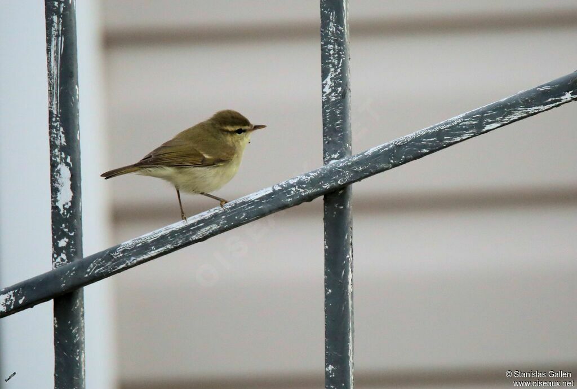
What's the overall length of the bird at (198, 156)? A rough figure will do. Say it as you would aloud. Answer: eleven centimetres
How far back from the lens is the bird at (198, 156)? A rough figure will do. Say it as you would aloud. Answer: fifty centimetres
